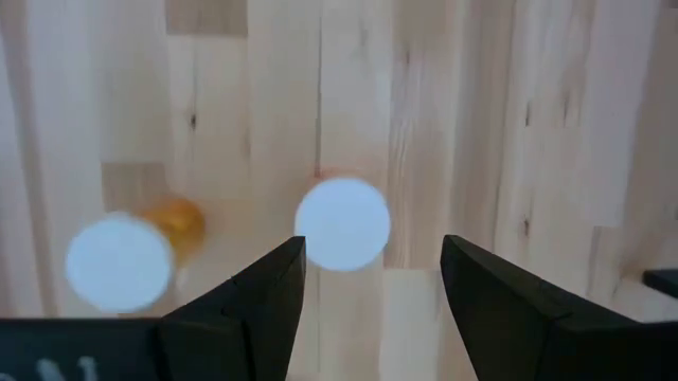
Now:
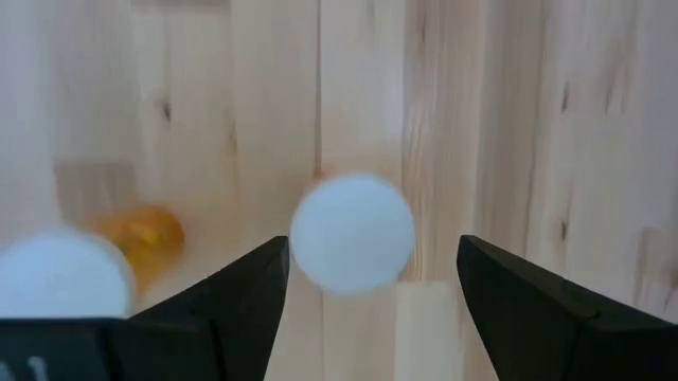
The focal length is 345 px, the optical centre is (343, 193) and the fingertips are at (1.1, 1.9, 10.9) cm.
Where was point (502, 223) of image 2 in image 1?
[473, 220]
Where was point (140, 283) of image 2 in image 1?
[178, 260]
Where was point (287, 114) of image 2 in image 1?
[293, 125]
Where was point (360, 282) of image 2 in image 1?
[348, 263]
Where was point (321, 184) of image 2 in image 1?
[319, 183]
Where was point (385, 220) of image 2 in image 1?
[368, 215]
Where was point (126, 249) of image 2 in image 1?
[166, 233]
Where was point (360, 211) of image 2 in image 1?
[349, 207]
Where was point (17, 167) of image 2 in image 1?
[72, 166]
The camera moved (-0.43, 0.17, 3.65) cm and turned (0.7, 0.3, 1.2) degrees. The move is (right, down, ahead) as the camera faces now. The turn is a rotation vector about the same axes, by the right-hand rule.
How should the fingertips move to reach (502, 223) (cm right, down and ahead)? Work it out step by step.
In image 1: (473, 220)
Lens distortion: small
Without the rotation = (473, 220) rotated by (-0.7, -0.3, -1.2) degrees = (472, 221)
Shift in x = 472 - 502 = -30 px
Pixels from centre = 472 - 343 = 129 px
Depth = (focal length * move right - pixels from centre * move ahead) / shift = (345 * (-0.43) - 129 * 3.65) / (-30) = (-148.35 - 470.85) / (-30) = -619.2 / (-30) = 20.6 cm
Right of the camera = (x - centre x) * depth / focal length = (502 - 343) * 20.6 / 345 = 9.5 cm
Down from the camera = (y - centre y) * depth / focal length = (223 - 193) * 20.6 / 345 = 1.8 cm
Offset = (right, down, depth) - fingertips = (9.5, 1.8, 20.6) - (1.1, 1.9, 10.9) = (8.4, -0.1, 9.7) cm
Is that point where the fingertips would close? no
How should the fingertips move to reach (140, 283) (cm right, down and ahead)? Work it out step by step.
In image 1: (178, 260)
Lens distortion: small
Without the rotation = (178, 260) rotated by (-0.7, -0.3, -1.2) degrees = (177, 268)
Shift in x = 177 - 140 = 37 px
Pixels from centre = 177 - 343 = -166 px
Depth = (focal length * move right - pixels from centre * move ahead) / shift = (345 * (-0.43) - (-166) * 3.65) / 37 = (-148.35 - (-605.9)) / 37 = 457.55 / 37 = 12.4 cm
Right of the camera = (x - centre x) * depth / focal length = (140 - 343) * 12.4 / 345 = -7.3 cm
Down from the camera = (y - centre y) * depth / focal length = (283 - 193) * 12.4 / 345 = 3.2 cm
Offset = (right, down, depth) - fingertips = (-7.3, 3.2, 12.4) - (1.1, 1.9, 10.9) = (-8.4, 1.3, 1.5) cm
Is that point where the fingertips would close? no
